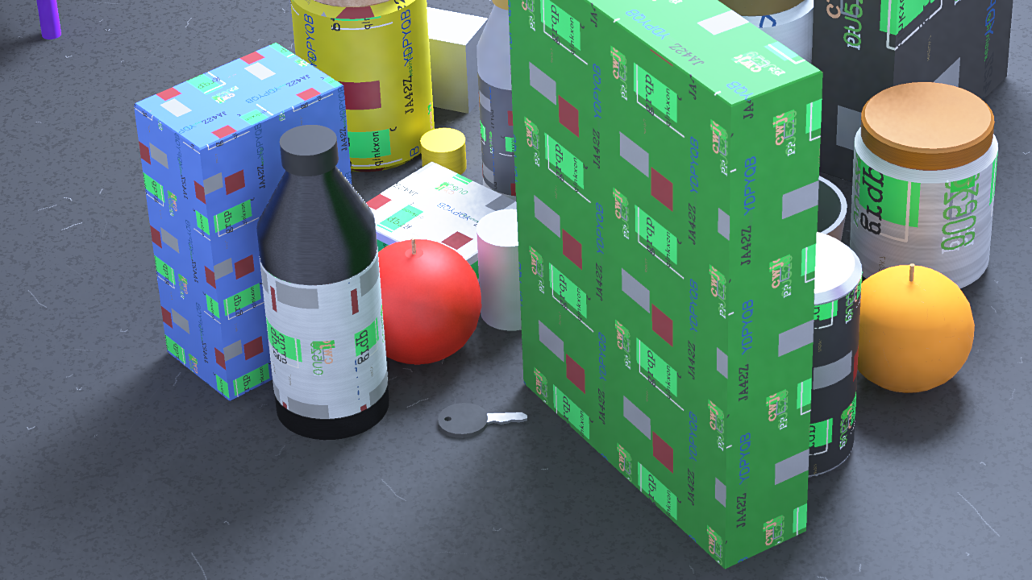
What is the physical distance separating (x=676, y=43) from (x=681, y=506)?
0.873 feet

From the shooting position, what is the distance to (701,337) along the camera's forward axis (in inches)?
53.10

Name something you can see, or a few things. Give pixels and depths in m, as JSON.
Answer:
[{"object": "bottle", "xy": [322, 294], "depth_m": 1.454}, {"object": "key", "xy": [472, 420], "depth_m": 1.517}]

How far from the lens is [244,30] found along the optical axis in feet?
6.168

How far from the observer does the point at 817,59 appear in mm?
1667

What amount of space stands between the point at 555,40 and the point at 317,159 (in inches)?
5.74

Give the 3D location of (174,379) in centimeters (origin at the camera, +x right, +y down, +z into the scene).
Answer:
(-19.4, 5.1, 156.1)

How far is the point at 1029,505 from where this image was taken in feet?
4.746

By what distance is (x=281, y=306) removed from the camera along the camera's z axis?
146.7 centimetres

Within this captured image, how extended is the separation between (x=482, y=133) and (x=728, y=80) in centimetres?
41.9

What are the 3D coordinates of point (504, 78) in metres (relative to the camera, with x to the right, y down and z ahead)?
(-0.007, -0.126, 1.628)

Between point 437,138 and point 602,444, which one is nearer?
point 602,444

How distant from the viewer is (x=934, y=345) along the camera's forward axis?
1.487 metres

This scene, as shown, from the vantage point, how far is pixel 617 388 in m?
1.447

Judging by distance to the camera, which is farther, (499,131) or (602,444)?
(499,131)

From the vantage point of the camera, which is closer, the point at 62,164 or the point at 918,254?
the point at 918,254

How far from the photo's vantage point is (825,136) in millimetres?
1695

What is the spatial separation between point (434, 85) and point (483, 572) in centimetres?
45.9
